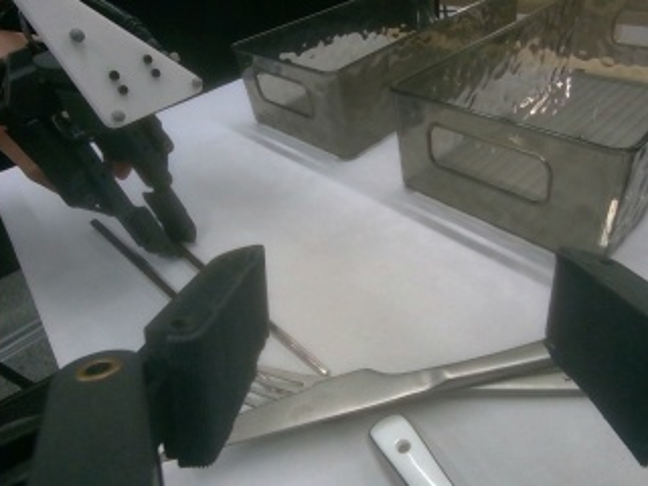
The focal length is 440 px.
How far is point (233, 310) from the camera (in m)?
0.08
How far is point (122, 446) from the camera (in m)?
0.05
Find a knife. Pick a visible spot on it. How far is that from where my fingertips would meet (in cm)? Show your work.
Where the fingertips would meet: pixel (402, 268), depth: about 11.2 cm
Knife: pixel (395, 389), depth: about 19.3 cm
Ahead = object depth - fingertip depth = 19.3 - 11.2 = 8.1 cm
Right of the fingertips: about 0.3 cm
Down from the fingertips: about 5.8 cm
Distance = sqrt(ahead^2 + right^2 + down^2) = sqrt(8.1^2 + 0.3^2 + 5.8^2) = 10.0 cm
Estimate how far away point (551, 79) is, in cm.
42.5
